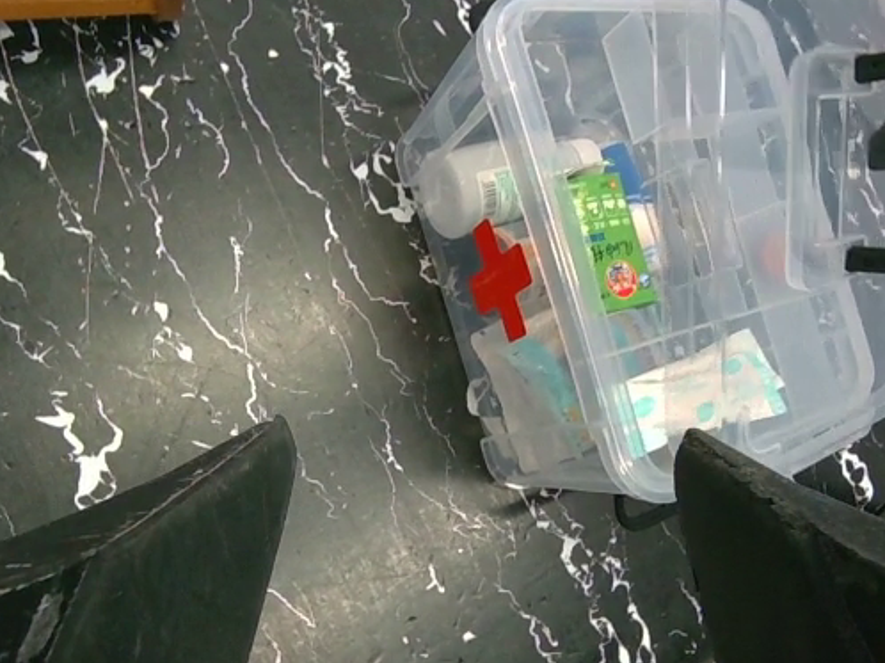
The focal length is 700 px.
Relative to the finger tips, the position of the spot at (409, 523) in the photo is lower.
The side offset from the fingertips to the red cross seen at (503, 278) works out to 0.8cm right.
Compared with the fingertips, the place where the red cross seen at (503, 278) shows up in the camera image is higher.
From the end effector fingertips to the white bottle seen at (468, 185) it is 20.0cm.
